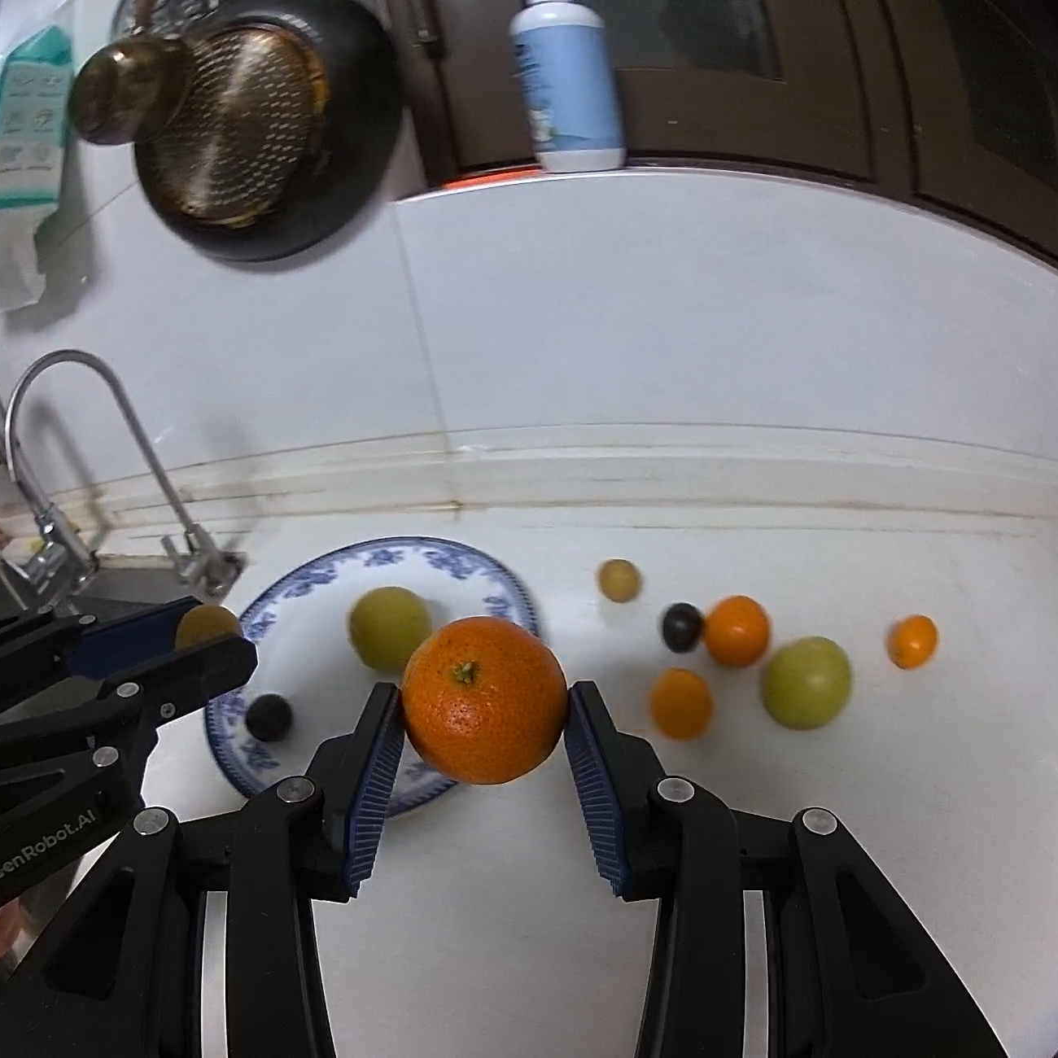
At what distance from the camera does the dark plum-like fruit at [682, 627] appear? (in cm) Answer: It's roughly 26.0 centimetres from the lens.
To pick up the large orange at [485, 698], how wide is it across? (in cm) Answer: It measures about 3.7 centimetres.
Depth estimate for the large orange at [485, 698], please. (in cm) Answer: 10.3 centimetres or so.
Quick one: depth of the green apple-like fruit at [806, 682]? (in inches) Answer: I'd say 7.8 inches.
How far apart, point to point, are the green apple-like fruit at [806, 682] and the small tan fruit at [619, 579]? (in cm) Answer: Somewhere around 13.0 centimetres.
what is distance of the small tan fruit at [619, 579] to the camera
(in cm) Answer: That's 29.6 centimetres.
